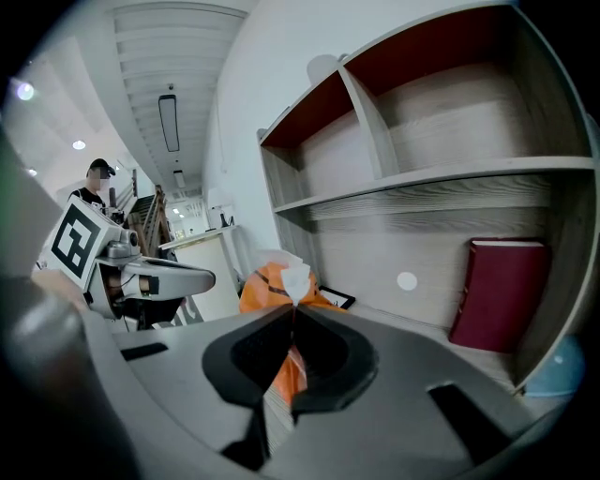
Comparing point (344,171) with point (407,134), the object at greater depth is point (344,171).
The camera depth at point (234,146) is 88.8 cm.
Seen from the camera, point (386,167) lies at a depth of 18.5 cm.
Point (211,135) has a depth from the camera of 149.9 cm.
The estimated depth of point (191,283) from the camera is 13.4 cm.
Point (242,260) has a depth from the camera of 154.6 cm.
